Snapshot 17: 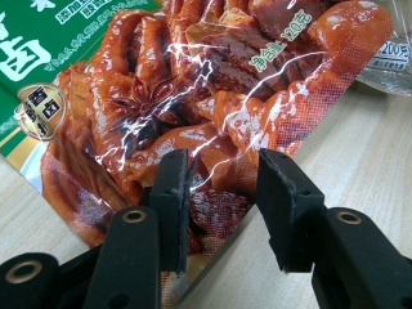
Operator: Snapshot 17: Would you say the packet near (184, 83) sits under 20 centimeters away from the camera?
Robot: yes
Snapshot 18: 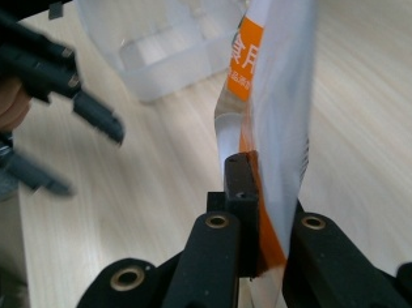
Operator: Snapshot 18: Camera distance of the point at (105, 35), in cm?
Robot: ~35.7 centimeters
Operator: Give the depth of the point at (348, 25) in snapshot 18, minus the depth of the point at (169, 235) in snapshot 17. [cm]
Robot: 26.0 centimeters
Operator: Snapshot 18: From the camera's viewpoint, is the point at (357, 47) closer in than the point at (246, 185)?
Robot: no
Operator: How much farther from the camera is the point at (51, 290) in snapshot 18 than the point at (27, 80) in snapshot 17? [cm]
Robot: 10.1 centimeters
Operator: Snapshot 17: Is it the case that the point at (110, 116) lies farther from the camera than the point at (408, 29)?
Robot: no
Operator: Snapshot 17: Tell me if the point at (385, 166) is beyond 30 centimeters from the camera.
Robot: no
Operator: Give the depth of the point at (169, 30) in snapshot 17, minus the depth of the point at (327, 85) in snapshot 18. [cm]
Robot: -15.8 centimeters
